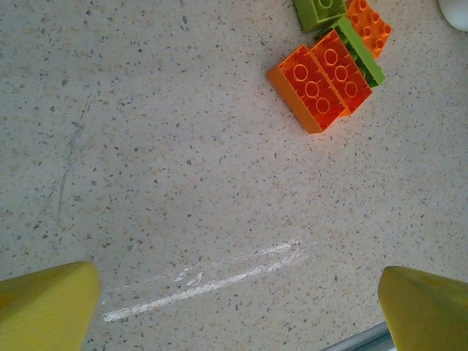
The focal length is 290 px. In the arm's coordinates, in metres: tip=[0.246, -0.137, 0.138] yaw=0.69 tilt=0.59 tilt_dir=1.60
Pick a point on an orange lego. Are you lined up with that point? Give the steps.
Orange lego: pixel (330, 53)
Spot straight below the gripper: (173, 218)
Offset right in the image ≈ 0.123 m
Offset up in the image ≈ 0.132 m
Image right, in the arm's axes = (cos(yaw), sin(yaw)) = (cos(0.69), sin(0.69)) = (0.771, 0.637)
Image up, in the arm's axes = (-sin(yaw), cos(yaw)) = (-0.637, 0.771)
Move = offset right · image right + offset up · image up = 0.123 · (0.771, 0.637) + 0.132 · (-0.637, 0.771) = (0.011, 0.180) m
New position = tip + move = (0.246, -0.137) + (0.011, 0.180) = (0.257, 0.043) m
Length of the move = √(0.011² + 0.180²) = 0.180 m
Lined up (within 0.02 m)? 0.180 ≥ 0.02, so no
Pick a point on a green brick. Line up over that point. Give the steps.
Green brick: pixel (316, 14)
Spot straight below the gripper: (173, 218)
Offset right in the image ≈ 0.106 m
Offset up in the image ≈ 0.159 m
Image right, in the arm's axes = (cos(yaw), sin(yaw)) = (cos(0.69), sin(0.69)) = (0.771, 0.637)
Image up, in the arm's axes = (-sin(yaw), cos(yaw)) = (-0.637, 0.771)
Move = offset right · image right + offset up · image up = 0.106 · (0.771, 0.637) + 0.159 · (-0.637, 0.771) = (-0.020, 0.190) m
New position = tip + move = (0.246, -0.137) + (-0.020, 0.190) = (0.226, 0.053) m
Length of the move = √((-0.020)² + 0.190²) = 0.191 m
Lined up before moving (within 0.02 m)? 0.191 ≥ 0.02, so no
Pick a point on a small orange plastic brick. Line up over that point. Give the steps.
Small orange plastic brick: pixel (303, 84)
Spot straight below the gripper: (173, 218)
Offset right in the image ≈ 0.097 m
Offset up in the image ≈ 0.103 m
Image right, in the arm's axes = (cos(yaw), sin(yaw)) = (cos(0.69), sin(0.69)) = (0.771, 0.637)
Image up, in the arm's axes = (-sin(yaw), cos(yaw)) = (-0.637, 0.771)
Move = offset right · image right + offset up · image up = 0.097 · (0.771, 0.637) + 0.103 · (-0.637, 0.771) = (0.009, 0.141) m
New position = tip + move = (0.246, -0.137) + (0.009, 0.141) = (0.255, 0.004) m
Length of the move = √(0.009² + 0.141²) = 0.141 m
Lined up before moving (within 0.02 m)? 0.141 ≥ 0.02, so no
